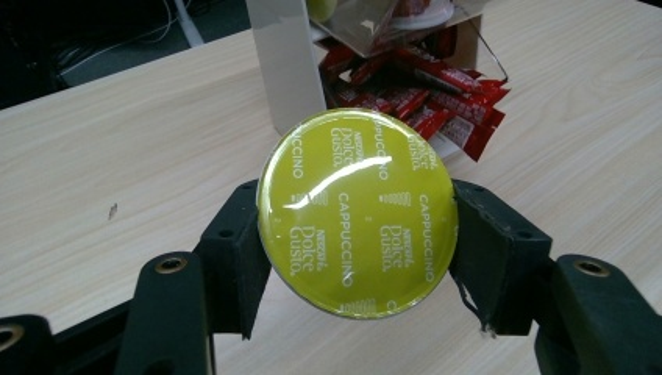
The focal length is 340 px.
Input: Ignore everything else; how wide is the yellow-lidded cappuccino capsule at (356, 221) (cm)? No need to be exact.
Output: 5 cm
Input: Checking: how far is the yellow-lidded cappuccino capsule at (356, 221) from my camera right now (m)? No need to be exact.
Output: 0.08 m
